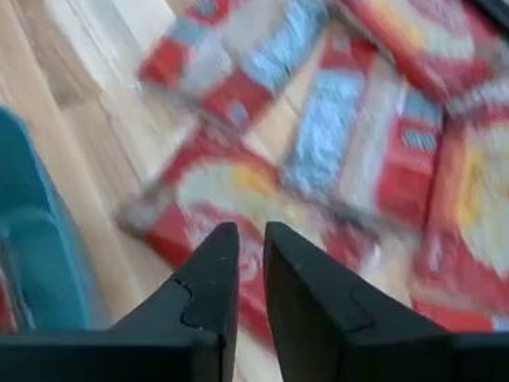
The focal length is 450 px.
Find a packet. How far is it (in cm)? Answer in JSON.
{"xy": [358, 165], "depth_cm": 31.6}
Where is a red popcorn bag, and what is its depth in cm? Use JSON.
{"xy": [229, 52], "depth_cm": 38.9}
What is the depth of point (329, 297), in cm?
6.9
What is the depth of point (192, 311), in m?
0.064
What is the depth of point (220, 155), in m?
0.333
